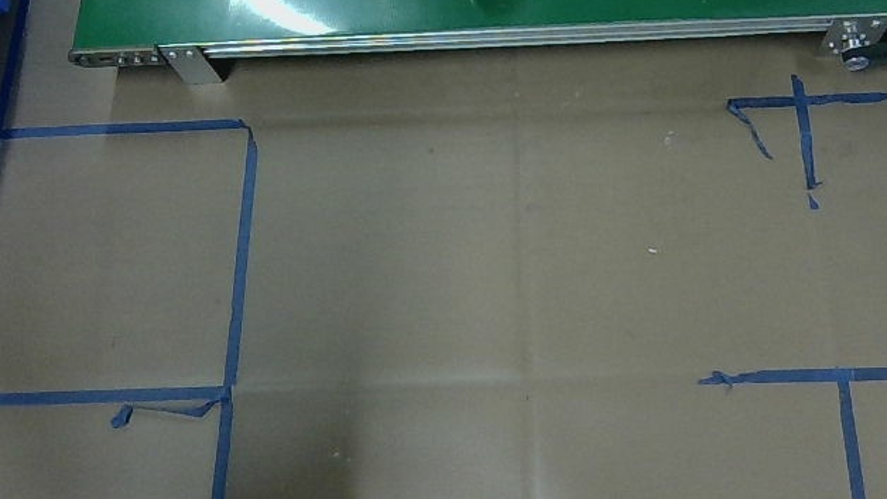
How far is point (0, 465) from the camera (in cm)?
78.2
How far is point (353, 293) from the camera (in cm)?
82.7
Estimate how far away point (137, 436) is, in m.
0.786
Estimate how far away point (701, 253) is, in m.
0.827
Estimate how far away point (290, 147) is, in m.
0.884
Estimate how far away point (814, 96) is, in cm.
87.6
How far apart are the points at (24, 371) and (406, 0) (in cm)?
44.1
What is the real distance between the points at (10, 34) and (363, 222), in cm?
40.4
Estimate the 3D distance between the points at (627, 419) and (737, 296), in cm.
13.5
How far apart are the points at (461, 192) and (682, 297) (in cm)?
20.8
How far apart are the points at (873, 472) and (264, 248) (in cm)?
51.8
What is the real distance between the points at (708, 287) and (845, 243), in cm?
12.3
